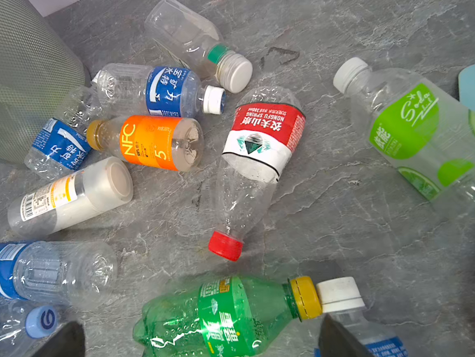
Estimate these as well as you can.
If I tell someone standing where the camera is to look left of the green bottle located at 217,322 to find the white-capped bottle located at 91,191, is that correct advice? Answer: Yes
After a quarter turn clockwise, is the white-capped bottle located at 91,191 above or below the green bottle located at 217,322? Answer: Above
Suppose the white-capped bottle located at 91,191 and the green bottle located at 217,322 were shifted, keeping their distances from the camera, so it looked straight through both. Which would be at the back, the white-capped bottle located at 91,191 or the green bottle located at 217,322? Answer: The white-capped bottle
